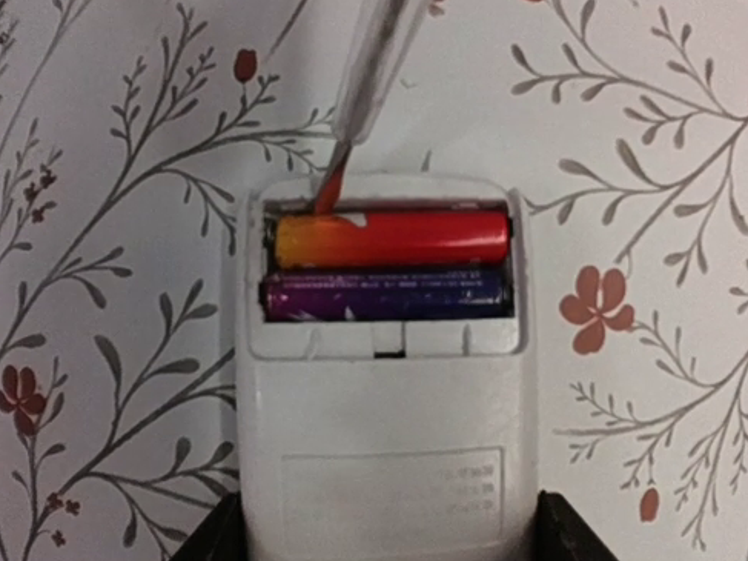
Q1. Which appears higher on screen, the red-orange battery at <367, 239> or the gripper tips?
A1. In the frame, the red-orange battery at <367, 239> appears higher than the gripper tips.

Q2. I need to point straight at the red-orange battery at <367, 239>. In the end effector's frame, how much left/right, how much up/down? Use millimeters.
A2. Aligning the claw with the red-orange battery at <367, 239> in the gripper frame takes 5 mm left and 51 mm up.

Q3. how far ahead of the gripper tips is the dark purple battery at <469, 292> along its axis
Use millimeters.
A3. 17 mm in the pointing direction.

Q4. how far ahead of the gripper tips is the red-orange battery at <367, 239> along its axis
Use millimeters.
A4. 21 mm in the pointing direction.

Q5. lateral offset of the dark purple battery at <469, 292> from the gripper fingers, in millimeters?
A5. 13 mm right to line up with the dark purple battery at <469, 292>.

